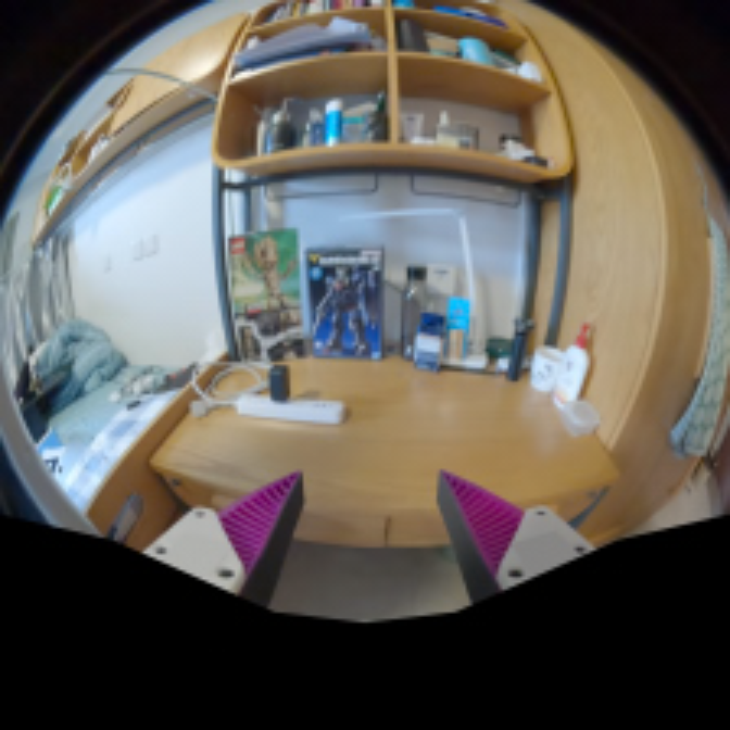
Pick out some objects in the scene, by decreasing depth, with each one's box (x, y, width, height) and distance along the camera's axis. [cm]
white desk lamp: [339, 209, 147, 159], 73.2 cm
clear bottle with black cap: [401, 267, 26, 91], 70.3 cm
small blue box: [414, 313, 32, 59], 68.9 cm
robot model kit box: [306, 248, 79, 110], 68.8 cm
black cylindrical bottle: [508, 319, 26, 62], 59.7 cm
white cup: [531, 345, 33, 46], 58.3 cm
white power strip: [235, 394, 110, 30], 55.4 cm
black power adapter: [267, 365, 23, 36], 53.9 cm
white lotion bottle: [554, 323, 36, 84], 49.3 cm
clear plastic bowl: [561, 401, 39, 36], 44.3 cm

